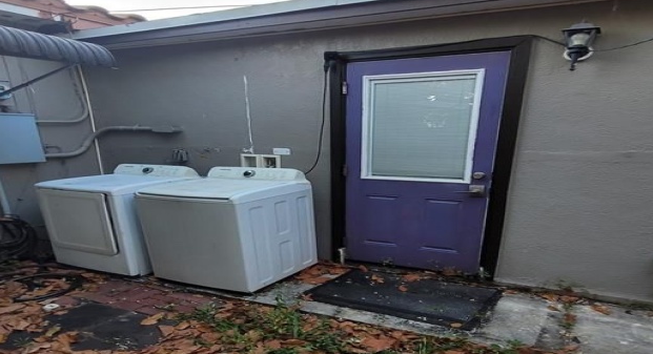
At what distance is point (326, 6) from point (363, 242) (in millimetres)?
2074

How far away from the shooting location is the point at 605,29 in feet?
8.00

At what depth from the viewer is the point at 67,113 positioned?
4238 millimetres

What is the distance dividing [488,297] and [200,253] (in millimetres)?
2308

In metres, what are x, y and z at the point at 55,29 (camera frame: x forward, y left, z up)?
(4.07, 2.91, 1.56)

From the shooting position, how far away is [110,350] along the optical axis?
6.81 feet

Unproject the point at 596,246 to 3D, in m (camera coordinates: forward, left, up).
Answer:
(2.59, -2.05, -0.53)

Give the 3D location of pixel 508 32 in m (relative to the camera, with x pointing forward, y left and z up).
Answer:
(2.67, -1.34, 1.05)

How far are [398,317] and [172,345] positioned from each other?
147cm

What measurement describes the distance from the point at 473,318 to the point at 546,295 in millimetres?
817

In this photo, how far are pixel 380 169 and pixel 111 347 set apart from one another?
95.2 inches

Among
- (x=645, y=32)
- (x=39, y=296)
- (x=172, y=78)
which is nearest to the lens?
(x=645, y=32)

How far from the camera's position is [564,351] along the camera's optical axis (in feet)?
6.34

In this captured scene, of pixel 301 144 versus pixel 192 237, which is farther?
pixel 301 144

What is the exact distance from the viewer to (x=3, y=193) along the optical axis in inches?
145

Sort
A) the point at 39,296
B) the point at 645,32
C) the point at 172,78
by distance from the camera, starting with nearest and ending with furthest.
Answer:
the point at 645,32
the point at 39,296
the point at 172,78

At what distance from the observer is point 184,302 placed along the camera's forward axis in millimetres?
2733

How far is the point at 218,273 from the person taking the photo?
109 inches

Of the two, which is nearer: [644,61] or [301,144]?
[644,61]

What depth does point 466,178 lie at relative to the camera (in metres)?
2.94

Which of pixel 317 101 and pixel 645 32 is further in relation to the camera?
pixel 317 101

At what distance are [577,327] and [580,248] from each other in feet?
2.25

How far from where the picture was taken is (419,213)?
3161mm
